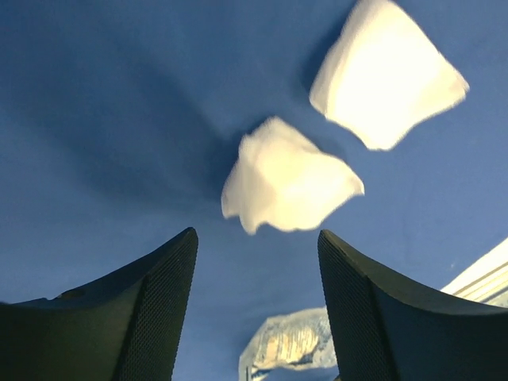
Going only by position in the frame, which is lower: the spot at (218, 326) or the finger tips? The spot at (218, 326) is lower in the frame.
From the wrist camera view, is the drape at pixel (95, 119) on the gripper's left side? Yes
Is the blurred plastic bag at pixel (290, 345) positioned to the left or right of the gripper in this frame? Right.
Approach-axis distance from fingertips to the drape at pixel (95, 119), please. The drape at pixel (95, 119): 2.1 cm.
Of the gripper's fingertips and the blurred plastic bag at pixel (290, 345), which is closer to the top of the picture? The gripper's fingertips are nearer the top of the picture than the blurred plastic bag at pixel (290, 345).
